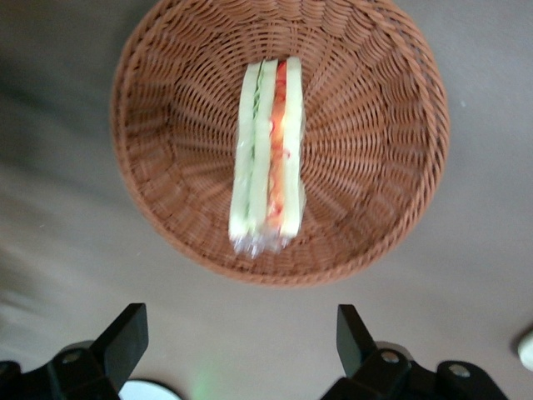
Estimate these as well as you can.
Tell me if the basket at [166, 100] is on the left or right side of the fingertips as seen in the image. left
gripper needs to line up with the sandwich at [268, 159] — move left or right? right
